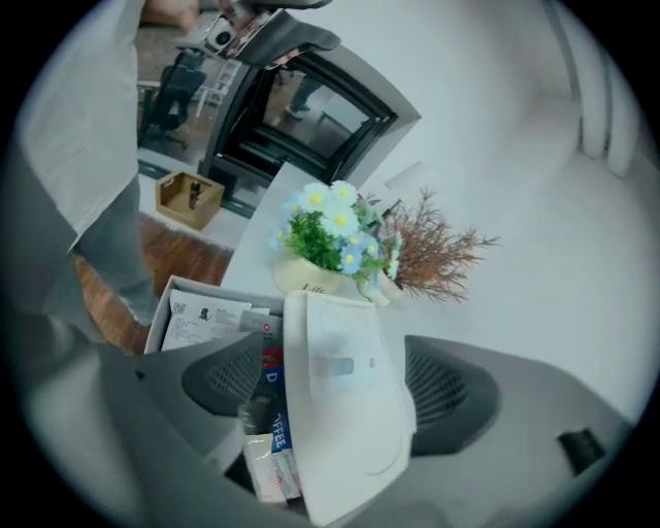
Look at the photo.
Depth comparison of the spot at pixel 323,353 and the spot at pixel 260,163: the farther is the spot at pixel 260,163.
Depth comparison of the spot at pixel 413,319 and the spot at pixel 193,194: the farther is the spot at pixel 193,194.
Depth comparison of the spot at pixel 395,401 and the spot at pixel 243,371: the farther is the spot at pixel 395,401.
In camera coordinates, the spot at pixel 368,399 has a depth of 13.3 cm.
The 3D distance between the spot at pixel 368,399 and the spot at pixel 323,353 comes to 7.5 cm.
